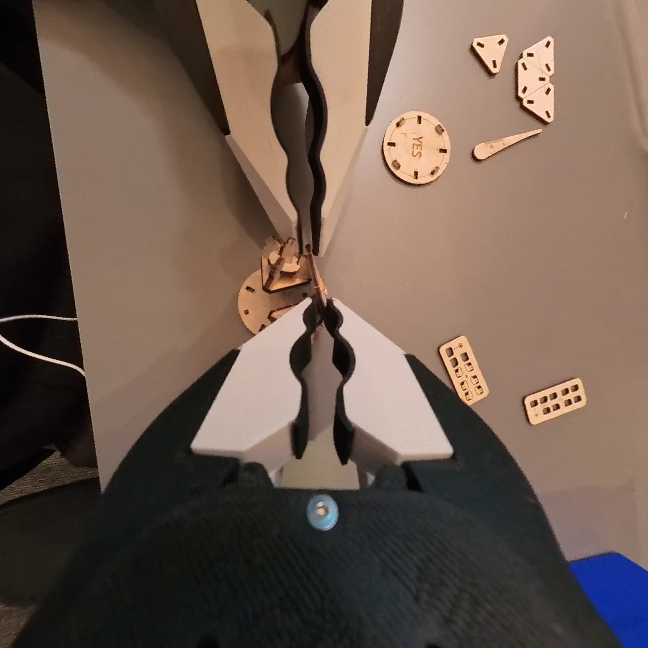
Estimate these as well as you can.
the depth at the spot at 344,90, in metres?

0.115 metres

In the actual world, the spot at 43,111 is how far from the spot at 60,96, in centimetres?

3.2 centimetres

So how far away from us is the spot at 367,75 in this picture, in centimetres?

11.4 centimetres

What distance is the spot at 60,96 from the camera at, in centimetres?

17.9 centimetres

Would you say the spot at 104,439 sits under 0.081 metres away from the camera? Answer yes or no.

no

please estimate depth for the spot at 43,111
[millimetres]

194 millimetres

